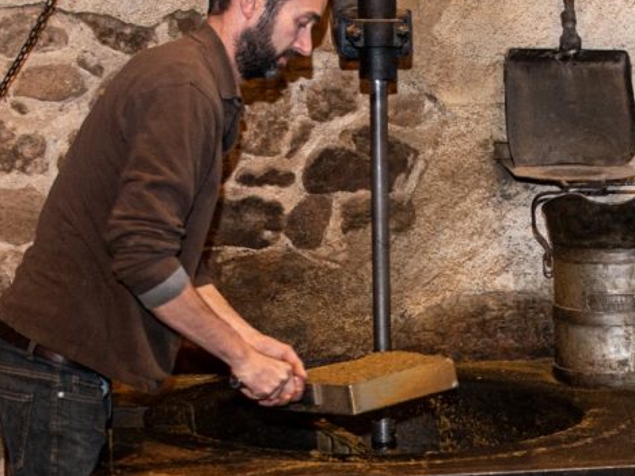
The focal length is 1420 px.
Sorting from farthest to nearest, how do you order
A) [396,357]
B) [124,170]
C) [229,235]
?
[229,235] → [396,357] → [124,170]

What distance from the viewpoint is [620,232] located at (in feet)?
13.4

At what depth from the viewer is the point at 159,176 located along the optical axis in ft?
9.51

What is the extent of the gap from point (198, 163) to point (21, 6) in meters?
1.48

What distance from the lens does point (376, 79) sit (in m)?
4.16

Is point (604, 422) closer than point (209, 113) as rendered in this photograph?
No

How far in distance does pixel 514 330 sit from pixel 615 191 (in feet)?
1.99

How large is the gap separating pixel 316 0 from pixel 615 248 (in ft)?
4.32

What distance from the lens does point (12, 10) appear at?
167 inches

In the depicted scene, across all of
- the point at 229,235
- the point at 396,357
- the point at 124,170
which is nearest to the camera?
the point at 124,170

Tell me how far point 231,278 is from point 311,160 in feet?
1.47

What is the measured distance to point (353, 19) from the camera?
4129 mm

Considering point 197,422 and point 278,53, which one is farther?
point 197,422

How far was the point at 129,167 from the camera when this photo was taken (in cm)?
295

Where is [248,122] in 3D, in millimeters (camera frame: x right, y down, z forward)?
(-211, -357, 4449)

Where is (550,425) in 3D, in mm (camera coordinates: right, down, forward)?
(665, 536, 4032)

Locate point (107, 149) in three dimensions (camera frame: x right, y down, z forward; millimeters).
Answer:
(-447, -189, 3096)

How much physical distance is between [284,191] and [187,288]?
1.53 meters

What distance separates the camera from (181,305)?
2985mm

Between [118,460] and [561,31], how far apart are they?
206 cm

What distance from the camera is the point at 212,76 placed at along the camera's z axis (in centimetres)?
310

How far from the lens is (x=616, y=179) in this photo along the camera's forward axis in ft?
14.1
